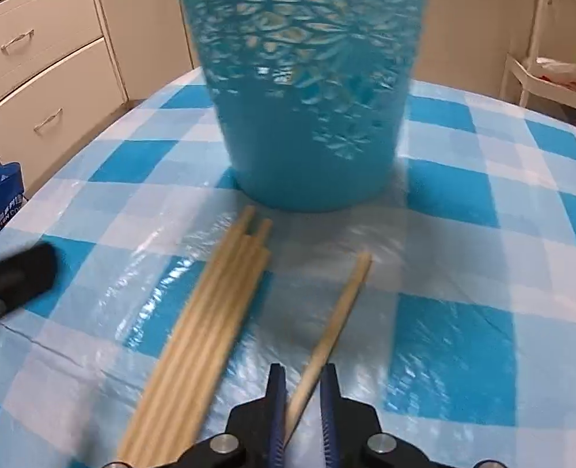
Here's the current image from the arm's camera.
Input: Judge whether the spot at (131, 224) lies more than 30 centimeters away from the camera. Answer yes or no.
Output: no
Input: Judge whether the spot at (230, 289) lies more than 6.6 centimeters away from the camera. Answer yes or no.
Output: yes
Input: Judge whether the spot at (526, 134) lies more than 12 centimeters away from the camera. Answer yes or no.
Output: yes
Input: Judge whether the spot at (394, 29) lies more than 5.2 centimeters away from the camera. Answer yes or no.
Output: yes
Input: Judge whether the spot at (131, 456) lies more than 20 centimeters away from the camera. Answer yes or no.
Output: no
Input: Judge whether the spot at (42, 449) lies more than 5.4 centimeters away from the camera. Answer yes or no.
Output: yes
